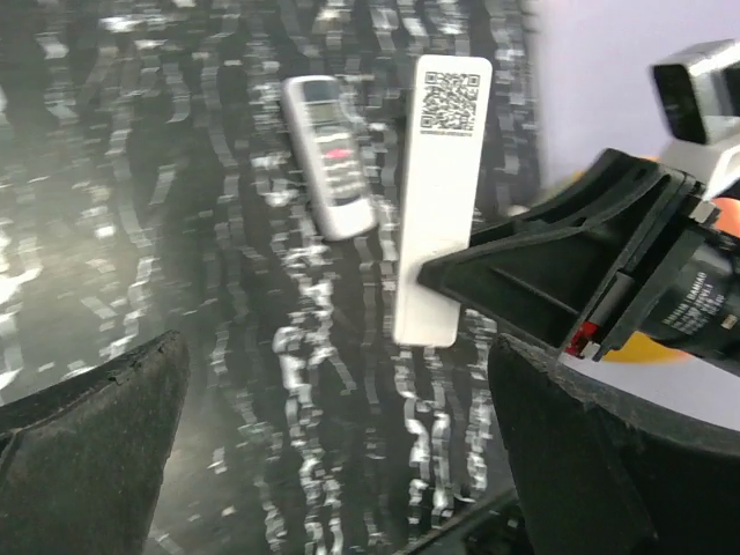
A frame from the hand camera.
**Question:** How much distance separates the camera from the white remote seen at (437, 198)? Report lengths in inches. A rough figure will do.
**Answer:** 10

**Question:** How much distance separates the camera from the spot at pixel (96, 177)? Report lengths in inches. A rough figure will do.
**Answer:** 11

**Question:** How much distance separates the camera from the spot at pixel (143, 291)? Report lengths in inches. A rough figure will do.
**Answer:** 12

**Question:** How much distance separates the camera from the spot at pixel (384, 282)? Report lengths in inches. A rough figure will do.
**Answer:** 18

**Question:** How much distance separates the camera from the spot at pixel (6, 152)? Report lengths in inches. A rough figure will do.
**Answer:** 10

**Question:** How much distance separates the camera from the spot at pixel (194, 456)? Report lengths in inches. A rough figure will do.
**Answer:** 12

